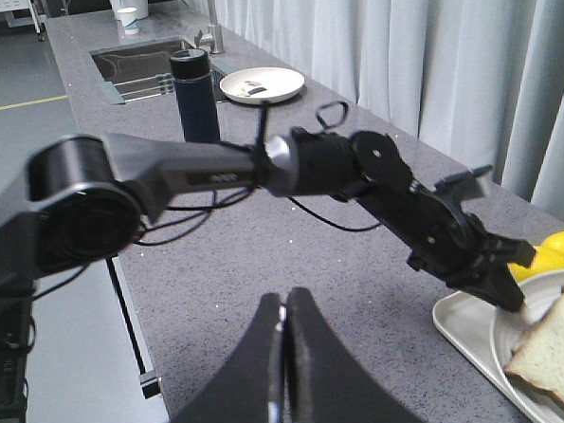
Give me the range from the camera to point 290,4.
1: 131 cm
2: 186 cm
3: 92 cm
1
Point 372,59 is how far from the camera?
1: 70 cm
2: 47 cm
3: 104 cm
3
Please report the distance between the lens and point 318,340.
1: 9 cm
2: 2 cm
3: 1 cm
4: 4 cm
1
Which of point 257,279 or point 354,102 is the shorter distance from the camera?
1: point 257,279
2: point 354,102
1
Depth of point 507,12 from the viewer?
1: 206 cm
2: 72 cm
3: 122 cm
2
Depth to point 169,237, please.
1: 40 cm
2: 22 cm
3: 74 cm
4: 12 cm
3
